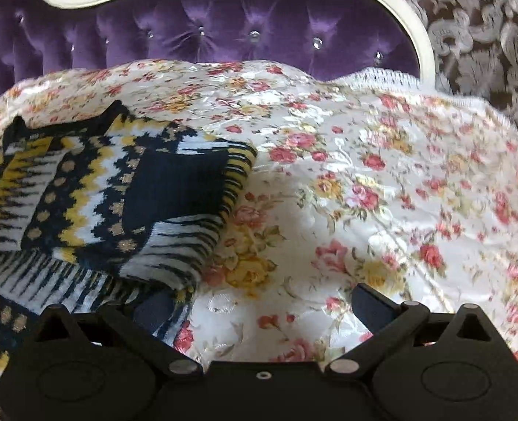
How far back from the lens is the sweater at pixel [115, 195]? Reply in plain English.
I'd say 16.3 centimeters.

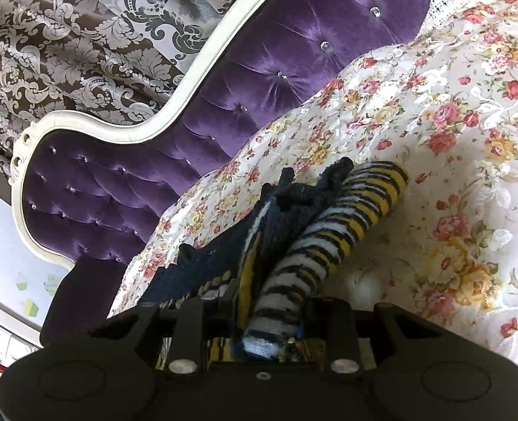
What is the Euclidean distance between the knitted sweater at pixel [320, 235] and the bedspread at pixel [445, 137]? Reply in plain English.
Somewhere around 14.6 centimeters.

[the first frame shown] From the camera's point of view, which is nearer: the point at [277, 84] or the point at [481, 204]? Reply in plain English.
The nearer one is the point at [481, 204].

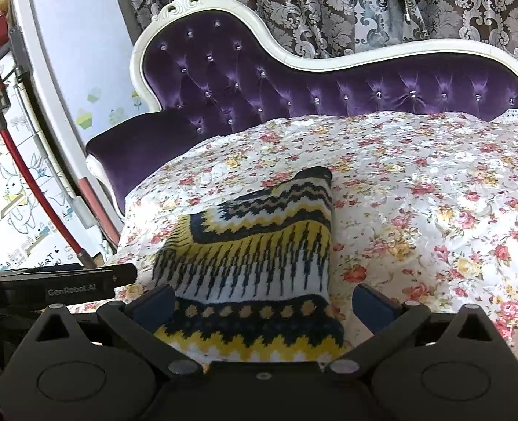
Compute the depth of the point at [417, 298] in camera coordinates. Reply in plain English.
Its depth is about 20.2 centimeters.

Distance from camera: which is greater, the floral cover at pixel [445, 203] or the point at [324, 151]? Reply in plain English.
The point at [324, 151] is the more distant one.

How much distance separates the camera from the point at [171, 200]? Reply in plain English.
50.5 centimeters, roughly.

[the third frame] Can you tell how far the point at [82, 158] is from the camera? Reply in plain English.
Around 80.5 centimeters.

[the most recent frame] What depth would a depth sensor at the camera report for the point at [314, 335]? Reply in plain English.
Close to 16.6 centimeters.

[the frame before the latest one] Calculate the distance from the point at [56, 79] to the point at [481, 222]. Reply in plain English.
Looks like 74.7 centimeters.

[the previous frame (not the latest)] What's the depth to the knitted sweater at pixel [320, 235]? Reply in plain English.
It's 10.5 centimeters away.

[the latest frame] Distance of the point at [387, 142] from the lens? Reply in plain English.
Its depth is about 48.2 centimeters.

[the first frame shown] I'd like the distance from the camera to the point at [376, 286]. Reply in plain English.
It's roughly 15.4 centimeters from the lens.

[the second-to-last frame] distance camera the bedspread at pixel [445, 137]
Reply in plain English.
Maybe 16.6 centimeters.

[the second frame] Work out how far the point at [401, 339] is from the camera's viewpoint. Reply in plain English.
Roughly 6.0 centimeters from the viewpoint.

